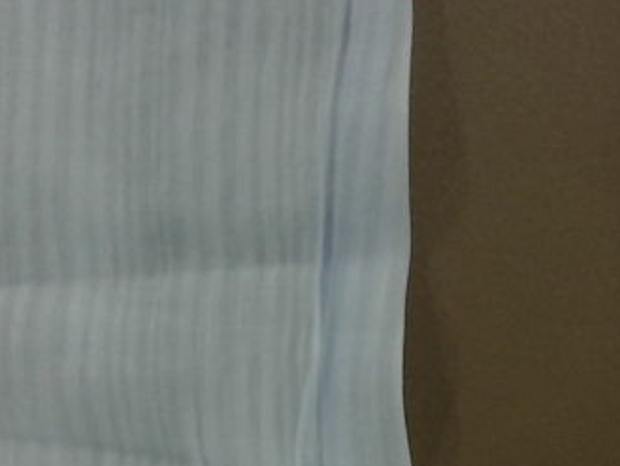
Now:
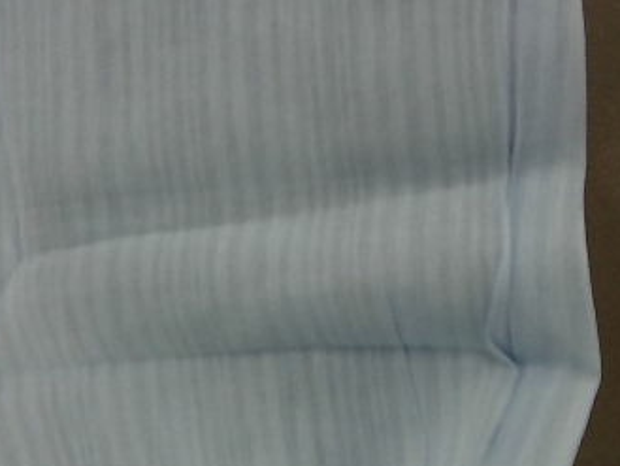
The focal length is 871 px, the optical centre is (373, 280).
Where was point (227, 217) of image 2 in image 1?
[24, 278]
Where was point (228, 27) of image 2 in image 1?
[41, 73]
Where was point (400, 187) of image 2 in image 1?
[211, 261]
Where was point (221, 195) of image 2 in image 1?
[19, 253]
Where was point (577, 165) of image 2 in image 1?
[400, 255]
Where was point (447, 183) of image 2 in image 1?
[262, 261]
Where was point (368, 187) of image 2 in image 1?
[177, 258]
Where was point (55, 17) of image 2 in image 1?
out of view
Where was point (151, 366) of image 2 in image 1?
out of view
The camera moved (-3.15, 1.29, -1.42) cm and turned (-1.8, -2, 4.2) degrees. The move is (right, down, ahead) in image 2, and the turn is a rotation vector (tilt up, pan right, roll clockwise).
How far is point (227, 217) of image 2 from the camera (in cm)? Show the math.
Same point in image 1: (24, 278)
Lens distortion: small
Without the rotation = (24, 278) rotated by (1.8, 2, -4.2) degrees = (59, 275)
Parallax in x = 59 - 227 = -168 px
Pixels from centre = 59 - 373 = -314 px
Depth = (focal length × move right - pixels from centre × move ahead) / parallax = (871 × (-3.15) - (-314) × (-1.42)) / (-168) = (-2743.65 - 445.88) / (-168) = -3189.53 / (-168) = 19.0 cm
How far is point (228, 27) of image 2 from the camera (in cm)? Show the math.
Same point in image 1: (41, 73)
Lens distortion: small
Without the rotation = (41, 73) rotated by (1.8, 2, -4.2) degrees = (58, 70)
Parallax in x = 58 - 228 = -170 px
Pixels from centre = 58 - 373 = -315 px
Depth = (focal length × move right - pixels from centre × move ahead) / parallax = (871 × (-3.15) - (-315) × (-1.42)) / (-170) = (-2743.65 - 447.3) / (-170) = -3190.95 / (-170) = 18.8 cm
